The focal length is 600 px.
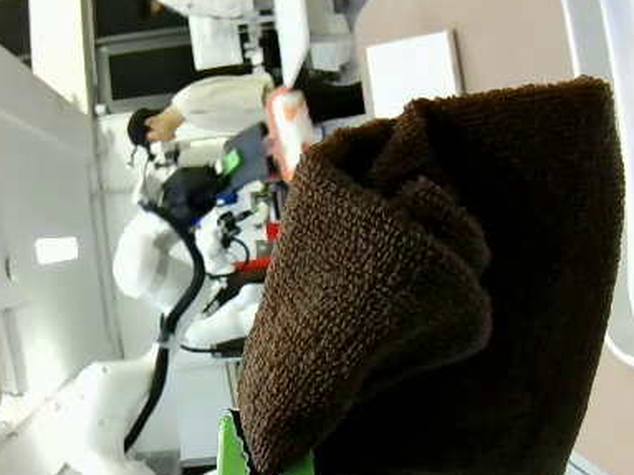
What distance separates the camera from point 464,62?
675mm

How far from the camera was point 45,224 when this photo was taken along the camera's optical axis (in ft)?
14.17

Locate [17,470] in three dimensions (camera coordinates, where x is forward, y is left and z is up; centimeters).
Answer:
(304.2, 172.8, -136.3)

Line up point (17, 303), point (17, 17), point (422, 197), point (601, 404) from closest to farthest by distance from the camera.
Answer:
1. point (422, 197)
2. point (601, 404)
3. point (17, 303)
4. point (17, 17)

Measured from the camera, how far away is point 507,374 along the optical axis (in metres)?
0.14

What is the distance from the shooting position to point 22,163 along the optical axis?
3.96 meters

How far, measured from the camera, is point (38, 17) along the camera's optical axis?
567.0cm

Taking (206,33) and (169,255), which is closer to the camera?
(169,255)

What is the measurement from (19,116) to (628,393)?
4.37m

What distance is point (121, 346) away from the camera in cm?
598.7

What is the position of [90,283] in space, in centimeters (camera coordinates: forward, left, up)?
(535.0, 210.3, -42.2)

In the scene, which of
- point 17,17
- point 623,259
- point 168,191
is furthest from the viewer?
point 17,17

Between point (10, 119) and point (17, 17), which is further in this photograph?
point (17, 17)

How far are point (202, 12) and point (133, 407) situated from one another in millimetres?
3877

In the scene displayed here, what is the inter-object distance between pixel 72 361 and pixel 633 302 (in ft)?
15.36

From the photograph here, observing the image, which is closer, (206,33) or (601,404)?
(601,404)

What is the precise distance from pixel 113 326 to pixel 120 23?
3.29 meters

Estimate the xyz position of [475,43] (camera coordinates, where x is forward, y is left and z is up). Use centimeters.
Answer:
(63.1, -17.8, 21.3)

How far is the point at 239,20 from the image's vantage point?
4.59m

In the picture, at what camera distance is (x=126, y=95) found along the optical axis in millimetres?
6294

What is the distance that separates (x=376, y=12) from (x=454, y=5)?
1.088ft

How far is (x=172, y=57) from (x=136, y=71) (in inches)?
17.11

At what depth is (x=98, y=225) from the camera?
230.51 inches
